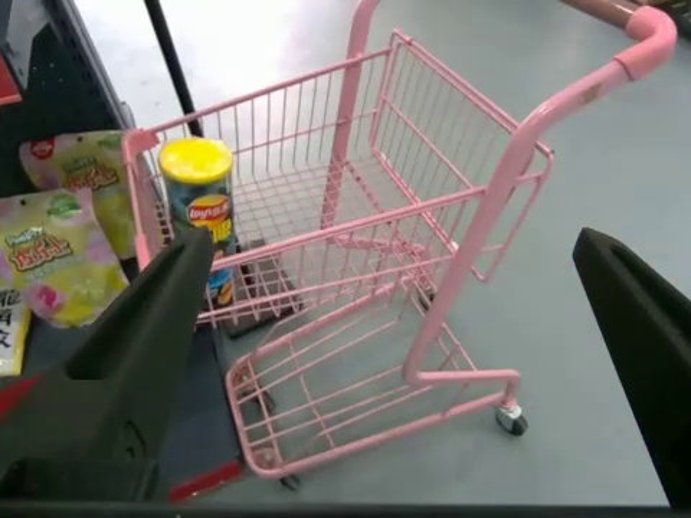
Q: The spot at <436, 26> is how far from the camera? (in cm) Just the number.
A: 286.1
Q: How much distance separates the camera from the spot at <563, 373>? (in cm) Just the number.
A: 126.2
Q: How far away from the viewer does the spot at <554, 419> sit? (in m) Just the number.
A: 1.180
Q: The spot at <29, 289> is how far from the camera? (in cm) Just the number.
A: 66.3
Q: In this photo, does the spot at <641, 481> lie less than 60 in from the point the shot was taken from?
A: Yes
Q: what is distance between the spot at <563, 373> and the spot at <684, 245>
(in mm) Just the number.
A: 733
